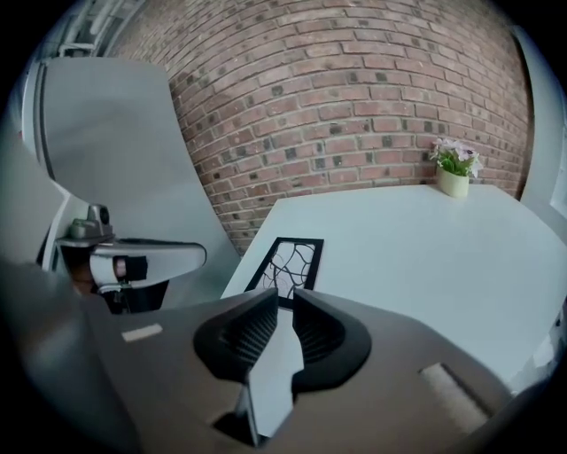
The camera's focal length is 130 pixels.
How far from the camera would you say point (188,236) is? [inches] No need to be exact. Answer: 18 in from the camera.
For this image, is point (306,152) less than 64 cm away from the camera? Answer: Yes.
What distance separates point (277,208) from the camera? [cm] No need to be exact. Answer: The depth is 48 cm.
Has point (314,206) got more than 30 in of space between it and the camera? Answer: No.
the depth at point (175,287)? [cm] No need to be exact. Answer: I'd estimate 36 cm.
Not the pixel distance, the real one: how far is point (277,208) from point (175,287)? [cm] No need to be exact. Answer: About 46 cm, straight-line.
